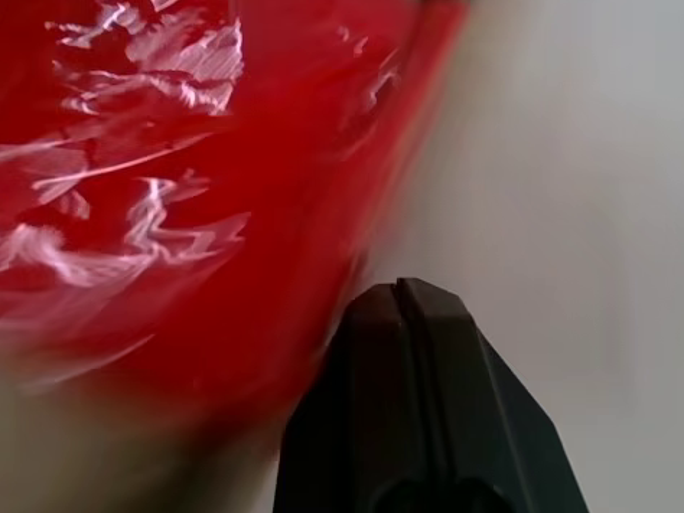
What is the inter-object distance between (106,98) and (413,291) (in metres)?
0.061

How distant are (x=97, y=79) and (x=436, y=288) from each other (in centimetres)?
6.7

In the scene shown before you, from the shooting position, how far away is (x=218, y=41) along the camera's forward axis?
0.100 meters

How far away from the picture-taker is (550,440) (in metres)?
0.063

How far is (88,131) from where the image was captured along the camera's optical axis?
9.4cm

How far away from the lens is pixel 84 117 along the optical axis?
9.5 centimetres

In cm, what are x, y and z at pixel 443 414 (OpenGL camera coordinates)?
(1.1, -1.7, -6.2)

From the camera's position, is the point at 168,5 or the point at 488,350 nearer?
the point at 488,350

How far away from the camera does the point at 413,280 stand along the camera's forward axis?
8.1 cm

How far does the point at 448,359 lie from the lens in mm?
67

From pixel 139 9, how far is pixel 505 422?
0.092m

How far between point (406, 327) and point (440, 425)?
1.5cm

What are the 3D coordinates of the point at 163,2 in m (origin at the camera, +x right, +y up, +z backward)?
(-0.032, 0.046, -0.102)

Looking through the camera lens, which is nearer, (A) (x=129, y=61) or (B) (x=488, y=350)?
(B) (x=488, y=350)

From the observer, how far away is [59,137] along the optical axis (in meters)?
0.094

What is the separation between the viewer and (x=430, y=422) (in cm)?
6.2
